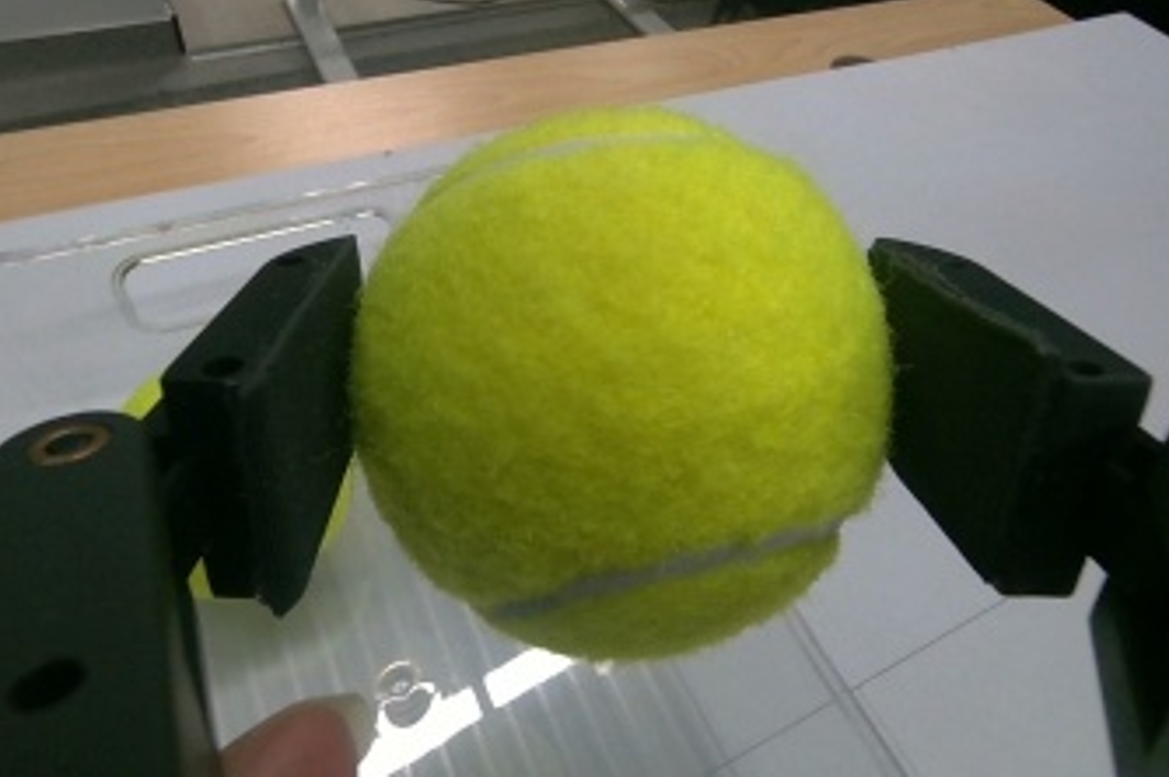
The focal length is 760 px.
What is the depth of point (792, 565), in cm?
8.8
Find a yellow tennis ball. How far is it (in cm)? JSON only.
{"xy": [624, 372], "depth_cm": 7.9}
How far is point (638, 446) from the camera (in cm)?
8.0
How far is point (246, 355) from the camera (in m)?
0.08
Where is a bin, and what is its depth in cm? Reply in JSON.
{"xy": [54, 341], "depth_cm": 27.8}
